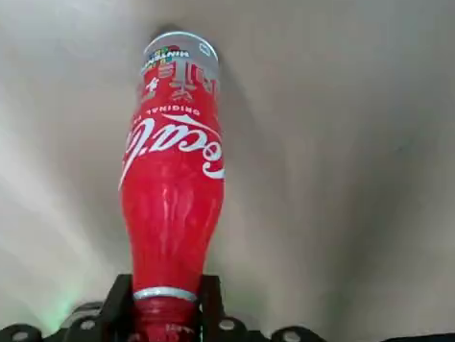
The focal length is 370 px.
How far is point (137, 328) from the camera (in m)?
0.133
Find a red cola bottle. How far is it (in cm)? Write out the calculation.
Pixel: (173, 168)
Opposite edges: (121, 198), (223, 198)
Size in pixels = 223 - 121 = 102 px
True size ≈ 4.6 cm
Distance = focal length · true size / size in pixels = 370 · 4.6 / 102 = 16.7 cm
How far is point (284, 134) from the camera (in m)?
0.310
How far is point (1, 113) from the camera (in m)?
0.300
